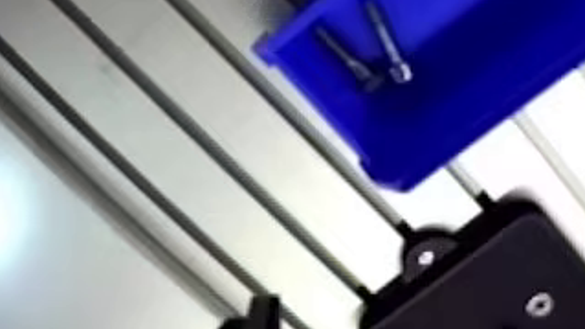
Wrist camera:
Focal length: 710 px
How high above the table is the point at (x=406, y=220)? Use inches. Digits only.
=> 0.0
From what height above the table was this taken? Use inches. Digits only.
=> 15.6
